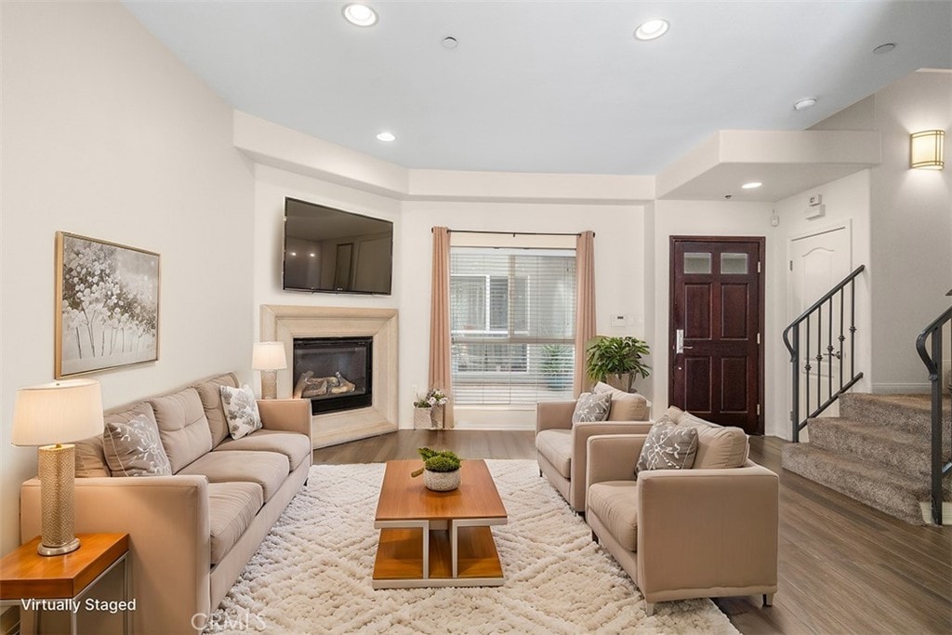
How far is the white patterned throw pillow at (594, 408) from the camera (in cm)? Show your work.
Edge pixels: (574, 408), (610, 408)
True size ≈ 27.2 cm
Apparent size = 610 - 574 = 36 px
Focal length ≈ 470 px
Depth = focal length · true size / apparent size = 470 · 27.2 / 36 = 355.1 cm
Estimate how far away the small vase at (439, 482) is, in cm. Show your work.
Edge pixels: (423, 481), (461, 480)
True size ≈ 21.0 cm
Apparent size = √((461 - 423)² + (481 - 480)²) = 38 px
Depth = focal length · true size / apparent size = 470 · 21.0 / 38 = 259.7 cm
